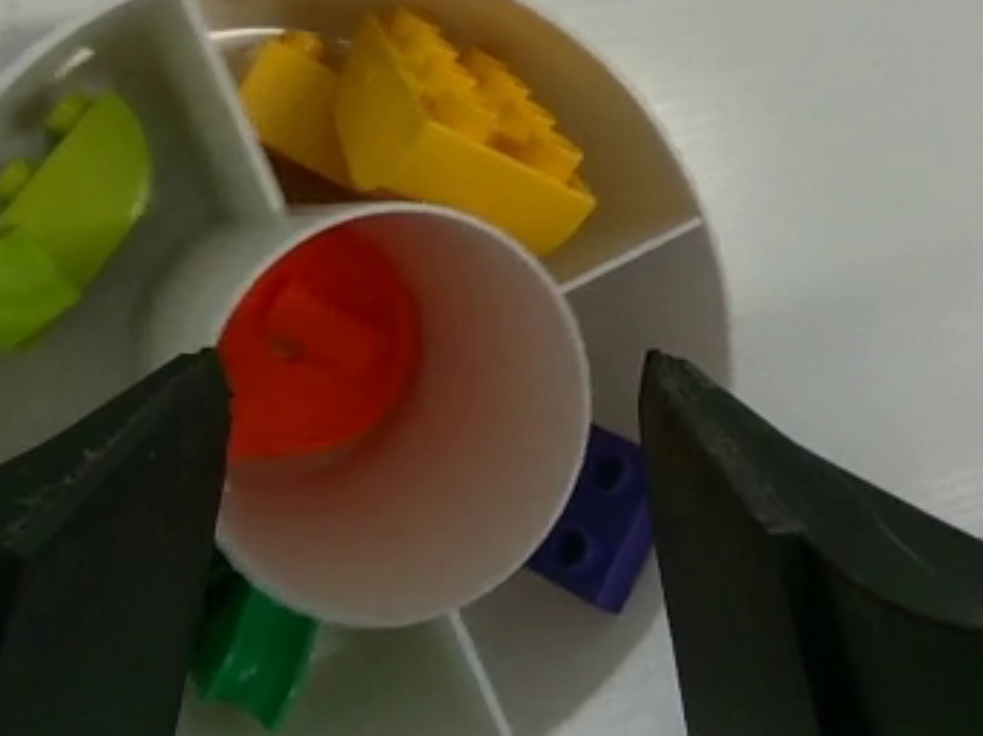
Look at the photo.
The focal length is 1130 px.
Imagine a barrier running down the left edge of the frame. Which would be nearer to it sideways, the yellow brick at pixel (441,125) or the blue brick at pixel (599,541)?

The yellow brick.

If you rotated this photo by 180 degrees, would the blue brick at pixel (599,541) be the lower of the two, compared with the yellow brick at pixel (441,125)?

No.

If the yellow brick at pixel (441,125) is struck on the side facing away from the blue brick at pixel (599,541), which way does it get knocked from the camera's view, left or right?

Right.

